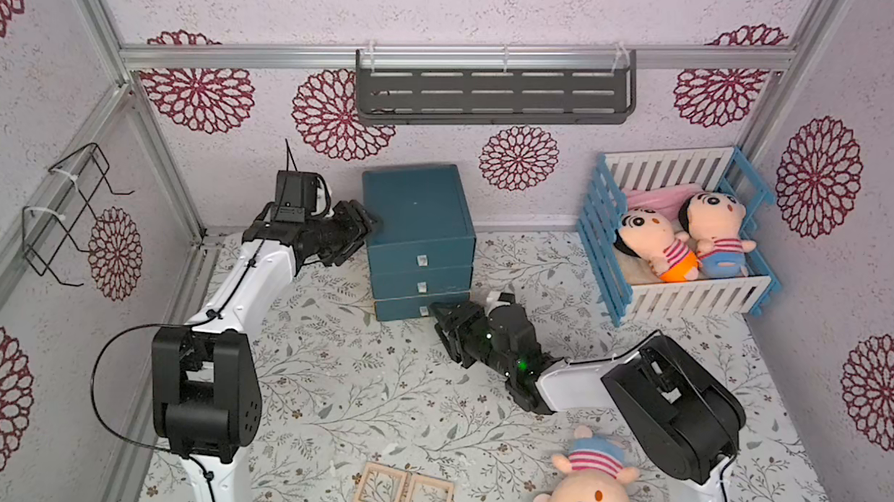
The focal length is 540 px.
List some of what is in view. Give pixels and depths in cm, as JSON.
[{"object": "teal drawer cabinet", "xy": [423, 249], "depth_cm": 93.9}, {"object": "pink crib blanket", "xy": [669, 198], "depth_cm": 114.0}, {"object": "plush doll orange pants", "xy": [684, 268], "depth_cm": 103.6}, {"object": "blue white toy crib", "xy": [727, 169], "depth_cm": 114.0}, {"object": "plush doll blue pants", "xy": [713, 220], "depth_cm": 103.9}]
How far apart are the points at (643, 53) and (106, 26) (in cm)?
91.1
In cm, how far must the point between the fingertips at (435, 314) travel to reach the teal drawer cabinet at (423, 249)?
12.0
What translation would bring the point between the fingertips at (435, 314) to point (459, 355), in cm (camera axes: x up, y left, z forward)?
-6.6, -4.0, -6.5
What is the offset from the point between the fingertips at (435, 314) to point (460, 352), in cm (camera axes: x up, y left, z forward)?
-5.9, -4.1, -7.3
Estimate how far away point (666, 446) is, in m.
0.542
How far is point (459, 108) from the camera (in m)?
0.960
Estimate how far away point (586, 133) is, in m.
1.114
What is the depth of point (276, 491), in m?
0.866
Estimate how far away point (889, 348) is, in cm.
79.5
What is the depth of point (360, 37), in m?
0.942
